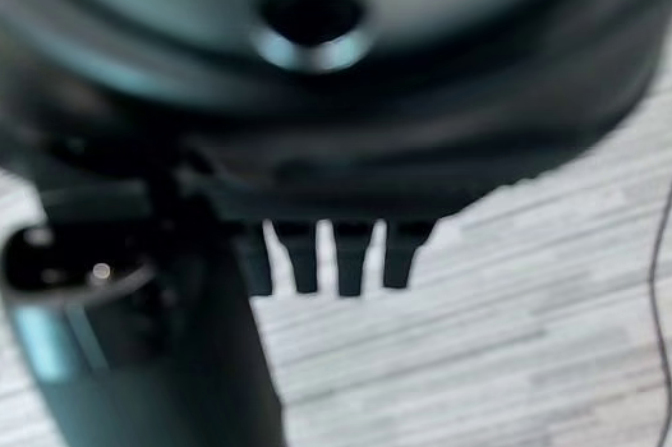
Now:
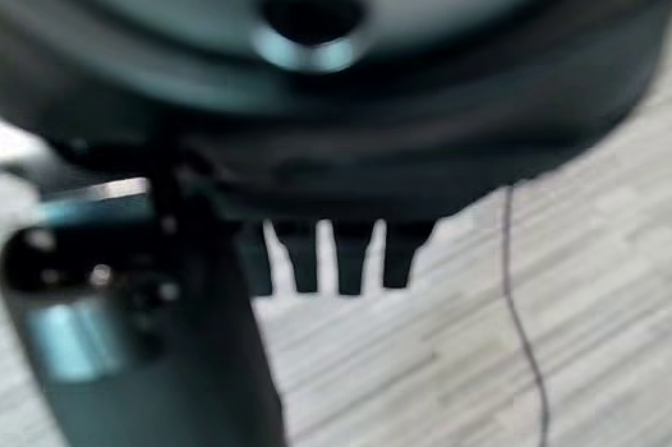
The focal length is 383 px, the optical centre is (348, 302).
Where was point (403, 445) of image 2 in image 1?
[486, 415]
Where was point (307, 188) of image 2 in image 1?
on the gripper
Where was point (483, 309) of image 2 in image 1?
[613, 293]
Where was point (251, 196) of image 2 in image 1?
on the gripper
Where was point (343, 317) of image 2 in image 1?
[448, 275]
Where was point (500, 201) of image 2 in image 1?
[665, 170]
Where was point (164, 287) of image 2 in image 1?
on the gripper
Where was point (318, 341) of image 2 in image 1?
[418, 295]
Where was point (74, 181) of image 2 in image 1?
on the gripper
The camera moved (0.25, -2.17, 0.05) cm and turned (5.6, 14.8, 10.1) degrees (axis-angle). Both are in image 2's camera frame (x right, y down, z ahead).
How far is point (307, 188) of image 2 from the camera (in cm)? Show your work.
Match in image 1: it moves with the camera, so can't triangulate
Estimated depth ≈ 6.5 cm
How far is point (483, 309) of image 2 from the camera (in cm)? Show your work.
Match in image 1: (613, 293)
Lens distortion: small
Corrected for the turn = (613, 293) rotated by (-5.6, -14.8, -10.1) degrees = (485, 297)
Parallax in y = 297 - 309 = -12 px
Pixels from centre = 297 - 302 = -5 px
Depth = (focal length * move down - pixels from centre * move ahead) / parallax = (383 * (-2.17) - (-5) * 0.05) / (-12) = (-831.11 - (-0.25)) / (-12) = -830.86 / (-12) = 69.2 cm
